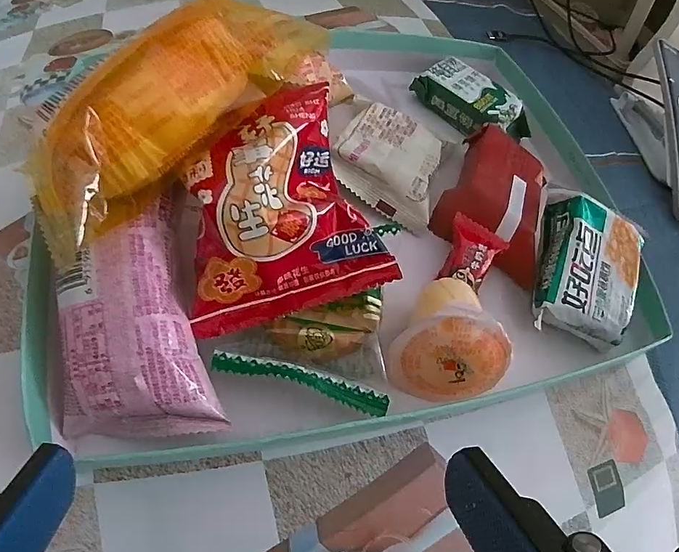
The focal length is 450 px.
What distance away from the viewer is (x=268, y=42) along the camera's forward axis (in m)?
0.144

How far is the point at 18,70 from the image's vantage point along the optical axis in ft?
0.816

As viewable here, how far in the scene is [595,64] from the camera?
389 millimetres

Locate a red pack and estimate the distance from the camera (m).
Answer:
[496, 197], 0.201 m

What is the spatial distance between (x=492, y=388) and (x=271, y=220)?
11.9cm

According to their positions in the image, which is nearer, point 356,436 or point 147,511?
point 147,511

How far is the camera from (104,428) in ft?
0.445

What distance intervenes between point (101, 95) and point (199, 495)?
14.1 centimetres

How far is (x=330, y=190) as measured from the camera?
156 millimetres

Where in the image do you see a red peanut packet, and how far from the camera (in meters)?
(285, 218), 0.140 meters

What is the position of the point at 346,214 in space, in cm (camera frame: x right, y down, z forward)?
(0.3, -2.1, 15.2)

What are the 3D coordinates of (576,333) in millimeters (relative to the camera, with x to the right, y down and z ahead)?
(115, 24, 192)

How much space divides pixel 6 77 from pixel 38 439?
288 millimetres

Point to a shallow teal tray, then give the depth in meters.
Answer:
[567, 146], 0.252 meters

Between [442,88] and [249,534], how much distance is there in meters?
0.253

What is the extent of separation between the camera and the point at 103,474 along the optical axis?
0.452ft

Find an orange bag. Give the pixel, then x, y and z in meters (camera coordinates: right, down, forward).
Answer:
(169, 94), at (-0.050, -0.057, 0.123)

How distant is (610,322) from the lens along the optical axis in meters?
0.185

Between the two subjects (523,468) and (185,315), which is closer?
(185,315)

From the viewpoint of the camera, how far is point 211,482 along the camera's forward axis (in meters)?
0.146

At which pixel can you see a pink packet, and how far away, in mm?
(132, 342), 128 mm

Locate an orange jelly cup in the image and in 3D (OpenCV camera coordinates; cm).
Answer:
[452,350], at (4.1, 2.6, 15.6)
